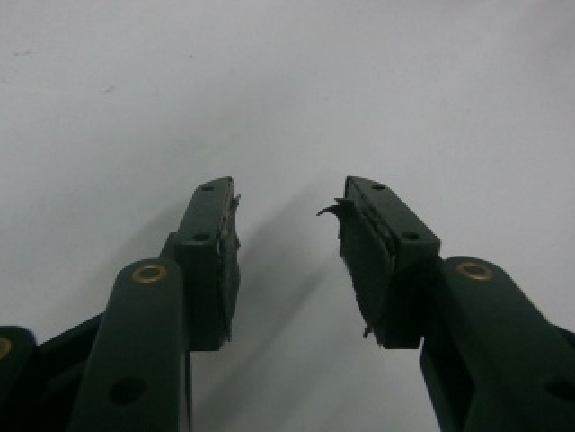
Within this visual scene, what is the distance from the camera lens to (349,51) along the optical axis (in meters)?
0.144

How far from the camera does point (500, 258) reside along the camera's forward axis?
129 mm

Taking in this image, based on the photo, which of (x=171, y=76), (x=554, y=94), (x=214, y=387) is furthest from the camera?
(x=554, y=94)

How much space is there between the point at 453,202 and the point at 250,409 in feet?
0.296

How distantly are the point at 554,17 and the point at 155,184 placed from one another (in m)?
0.172

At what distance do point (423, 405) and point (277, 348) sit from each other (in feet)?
0.143

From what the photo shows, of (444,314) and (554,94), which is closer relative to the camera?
(444,314)

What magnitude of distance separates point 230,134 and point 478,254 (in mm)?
88

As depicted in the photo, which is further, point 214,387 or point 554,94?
point 554,94

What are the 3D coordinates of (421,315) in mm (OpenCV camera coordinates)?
(26, 20, 79)

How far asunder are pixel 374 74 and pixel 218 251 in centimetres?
10.0

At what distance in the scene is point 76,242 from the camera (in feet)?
0.355

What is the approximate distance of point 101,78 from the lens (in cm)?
12.5

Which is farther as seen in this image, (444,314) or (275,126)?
(275,126)

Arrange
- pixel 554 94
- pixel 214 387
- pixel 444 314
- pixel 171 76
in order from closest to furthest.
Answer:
pixel 444 314
pixel 214 387
pixel 171 76
pixel 554 94

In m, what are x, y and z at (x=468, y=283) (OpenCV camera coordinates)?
(0.032, 0.012, 0.072)

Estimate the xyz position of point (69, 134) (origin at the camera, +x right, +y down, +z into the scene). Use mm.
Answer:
(-68, -26, 118)

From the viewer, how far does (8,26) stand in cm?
12.6

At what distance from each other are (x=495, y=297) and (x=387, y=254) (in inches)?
0.77

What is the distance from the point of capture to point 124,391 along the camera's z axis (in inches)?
1.98

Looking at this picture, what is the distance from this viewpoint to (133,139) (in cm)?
12.0

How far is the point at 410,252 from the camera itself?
7.6cm

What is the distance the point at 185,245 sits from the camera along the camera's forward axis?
0.074 m
